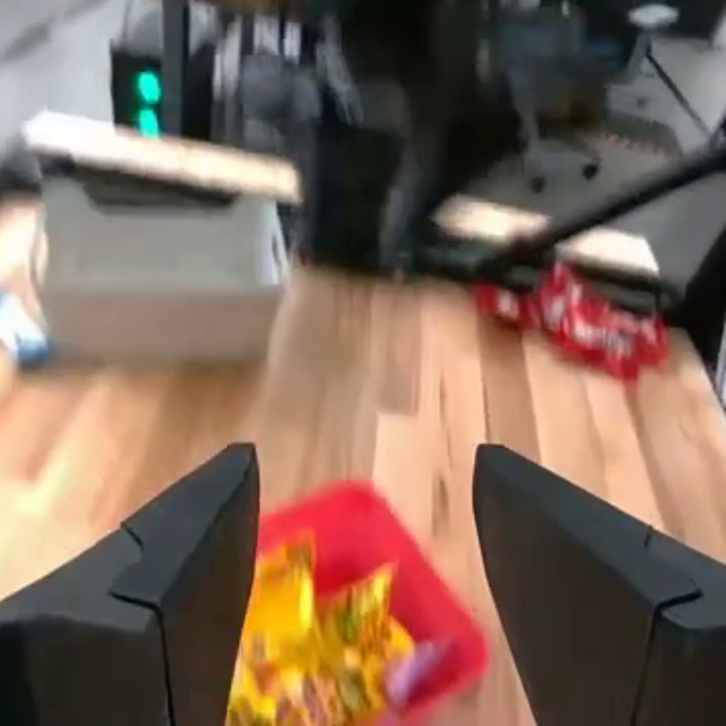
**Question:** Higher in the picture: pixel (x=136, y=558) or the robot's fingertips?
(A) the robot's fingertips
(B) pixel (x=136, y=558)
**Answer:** A

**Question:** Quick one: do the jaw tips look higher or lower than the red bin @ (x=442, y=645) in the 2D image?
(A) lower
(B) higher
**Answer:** B

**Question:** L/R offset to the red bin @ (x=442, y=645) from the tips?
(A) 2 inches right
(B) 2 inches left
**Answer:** A

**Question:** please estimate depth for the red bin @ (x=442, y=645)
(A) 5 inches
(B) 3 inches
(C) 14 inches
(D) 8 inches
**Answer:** C

